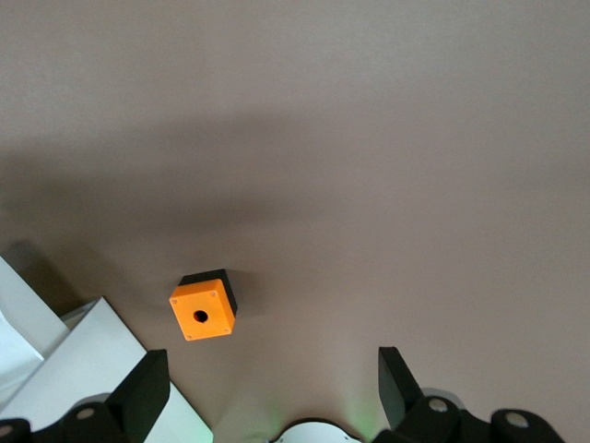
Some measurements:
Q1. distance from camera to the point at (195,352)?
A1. 24.6 inches

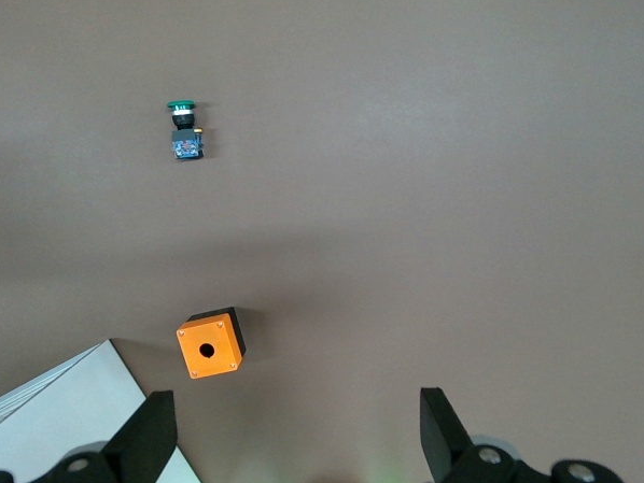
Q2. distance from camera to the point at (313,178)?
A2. 24.0 inches

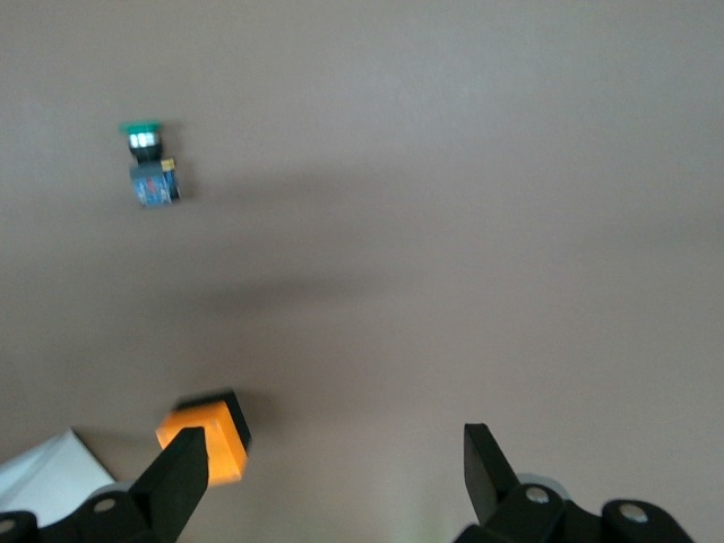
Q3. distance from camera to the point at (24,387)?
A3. 20.6 inches

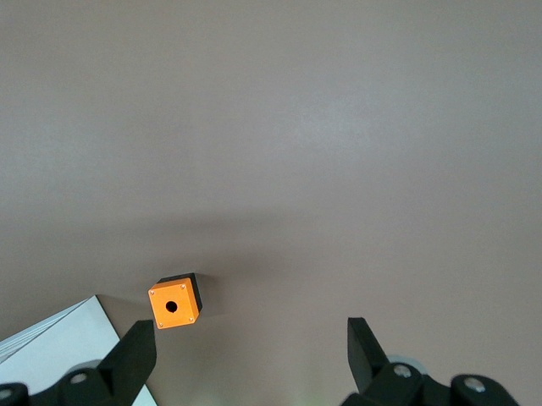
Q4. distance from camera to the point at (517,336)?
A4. 25.6 inches

